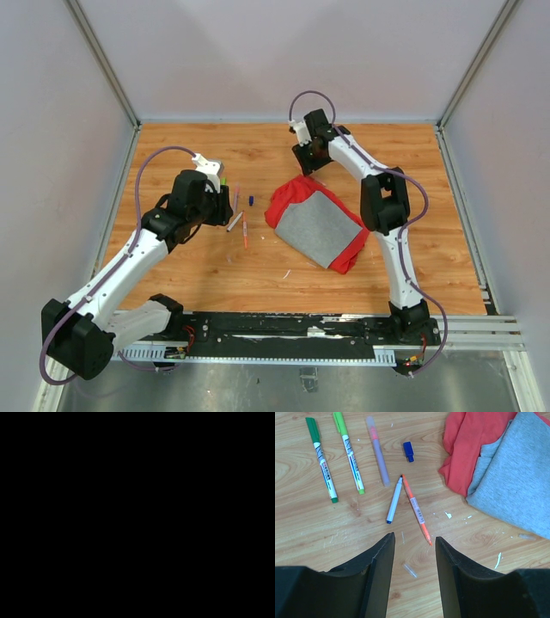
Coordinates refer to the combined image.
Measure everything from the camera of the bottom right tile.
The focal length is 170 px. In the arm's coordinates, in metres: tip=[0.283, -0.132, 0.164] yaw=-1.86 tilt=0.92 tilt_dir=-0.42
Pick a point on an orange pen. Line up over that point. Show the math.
Orange pen: at (416, 508)
Where the gripper would land: (401, 529)
Offset right in the image ≈ 0.025 m
Offset up in the image ≈ 0.038 m
Image right, in the arm's axes = (cos(yaw), sin(yaw)) = (cos(-1.86), sin(-1.86)) = (-0.285, -0.958)
Image up, in the arm's axes = (-sin(yaw), cos(yaw)) = (0.958, -0.285)
Move = offset right · image right + offset up · image up = 0.025 · (-0.285, -0.958) + 0.038 · (0.958, -0.285) = (0.029, -0.035) m
Target = tip + move = (0.283, -0.132) + (0.029, -0.035) = (0.312, -0.167) m
Distance to move = √(0.029² + (-0.035)²) = 0.045 m
Already lined up (within 0.02 m)? 0.045 ≥ 0.02, so no
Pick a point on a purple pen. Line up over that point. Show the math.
Purple pen: at (378, 450)
Where the gripper would land: (401, 529)
Offset right in the image ≈ -0.042 m
Offset up in the image ≈ 0.134 m
Image right, in the arm's axes = (cos(yaw), sin(yaw)) = (cos(-1.86), sin(-1.86)) = (-0.285, -0.958)
Image up, in the arm's axes = (-sin(yaw), cos(yaw)) = (0.958, -0.285)
Move = offset right · image right + offset up · image up = -0.042 · (-0.285, -0.958) + 0.134 · (0.958, -0.285) = (0.140, 0.002) m
Target = tip + move = (0.283, -0.132) + (0.140, 0.002) = (0.423, -0.130) m
Distance to move = √(0.140² + 0.002²) = 0.140 m
Already lined up (within 0.02 m)? 0.140 ≥ 0.02, so no
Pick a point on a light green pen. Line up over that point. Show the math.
Light green pen: at (349, 452)
Where the gripper would land: (401, 529)
Offset right in the image ≈ -0.090 m
Offset up in the image ≈ 0.126 m
Image right, in the arm's axes = (cos(yaw), sin(yaw)) = (cos(-1.86), sin(-1.86)) = (-0.285, -0.958)
Image up, in the arm's axes = (-sin(yaw), cos(yaw)) = (0.958, -0.285)
Move = offset right · image right + offset up · image up = -0.090 · (-0.285, -0.958) + 0.126 · (0.958, -0.285) = (0.146, 0.050) m
Target = tip + move = (0.283, -0.132) + (0.146, 0.050) = (0.429, -0.082) m
Distance to move = √(0.146² + 0.050²) = 0.154 m
Already lined up (within 0.02 m)? 0.154 ≥ 0.02, so no
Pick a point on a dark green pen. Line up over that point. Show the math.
Dark green pen: at (321, 463)
Where the gripper would land: (401, 529)
Offset right in the image ≈ -0.131 m
Offset up in the image ≈ 0.105 m
Image right, in the arm's axes = (cos(yaw), sin(yaw)) = (cos(-1.86), sin(-1.86)) = (-0.285, -0.958)
Image up, in the arm's axes = (-sin(yaw), cos(yaw)) = (0.958, -0.285)
Move = offset right · image right + offset up · image up = -0.131 · (-0.285, -0.958) + 0.105 · (0.958, -0.285) = (0.138, 0.096) m
Target = tip + move = (0.283, -0.132) + (0.138, 0.096) = (0.421, -0.036) m
Distance to move = √(0.138² + 0.096²) = 0.168 m
Already lined up (within 0.02 m)? 0.168 ≥ 0.02, so no
